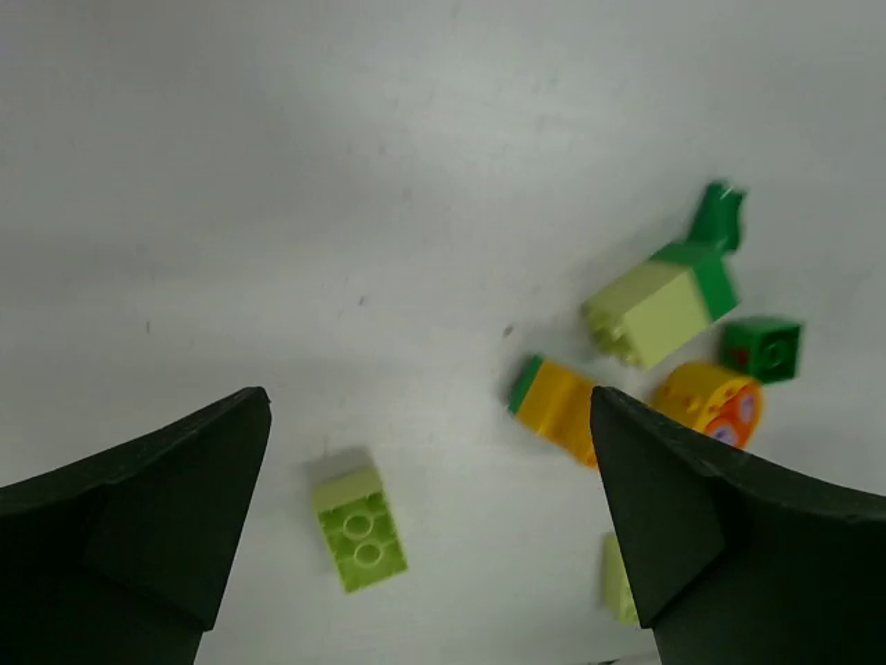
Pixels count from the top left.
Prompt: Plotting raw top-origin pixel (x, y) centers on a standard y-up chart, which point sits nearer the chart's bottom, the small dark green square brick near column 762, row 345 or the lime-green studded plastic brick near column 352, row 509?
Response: the small dark green square brick

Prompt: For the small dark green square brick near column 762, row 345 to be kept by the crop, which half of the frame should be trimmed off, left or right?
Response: left

